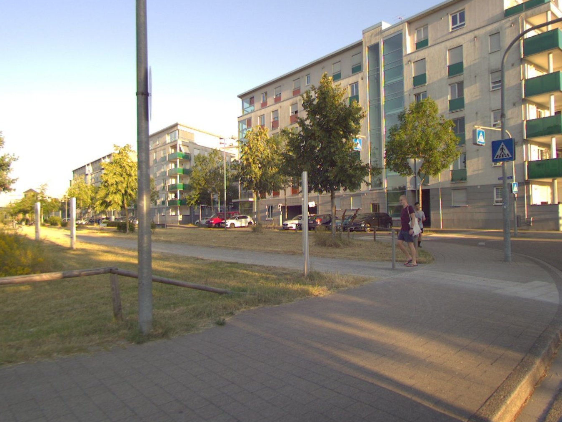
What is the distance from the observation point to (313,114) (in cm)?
1603

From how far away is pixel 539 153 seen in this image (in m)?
31.4

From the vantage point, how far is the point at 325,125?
54.4 feet

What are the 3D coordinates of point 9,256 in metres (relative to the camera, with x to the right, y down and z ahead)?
(-5.86, 0.95, 8.56)

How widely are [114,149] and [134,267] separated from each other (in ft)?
71.7

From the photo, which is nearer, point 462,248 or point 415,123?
point 462,248

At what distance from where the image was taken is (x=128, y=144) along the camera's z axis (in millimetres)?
30621

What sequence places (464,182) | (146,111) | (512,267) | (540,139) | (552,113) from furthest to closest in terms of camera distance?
(464,182)
(540,139)
(552,113)
(512,267)
(146,111)

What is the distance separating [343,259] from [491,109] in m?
26.5

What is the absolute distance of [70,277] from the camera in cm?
859

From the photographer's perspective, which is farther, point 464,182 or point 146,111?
point 464,182

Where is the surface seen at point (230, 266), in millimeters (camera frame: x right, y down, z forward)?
(-1303, 1363, 10534)

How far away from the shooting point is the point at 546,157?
29.5m

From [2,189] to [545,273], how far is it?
25408 mm

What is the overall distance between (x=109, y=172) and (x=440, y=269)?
2524 centimetres

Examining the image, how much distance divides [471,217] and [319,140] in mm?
21778

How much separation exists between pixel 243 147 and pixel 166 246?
29.8ft

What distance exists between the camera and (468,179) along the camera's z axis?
34.0m

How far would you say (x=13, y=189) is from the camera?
22610mm

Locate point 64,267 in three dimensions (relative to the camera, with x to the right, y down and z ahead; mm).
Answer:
(-5509, 1392, 10201)

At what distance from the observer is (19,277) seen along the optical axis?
8.09 metres

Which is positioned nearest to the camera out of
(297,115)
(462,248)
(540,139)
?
(462,248)

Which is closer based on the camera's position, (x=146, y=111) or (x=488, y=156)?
(x=146, y=111)
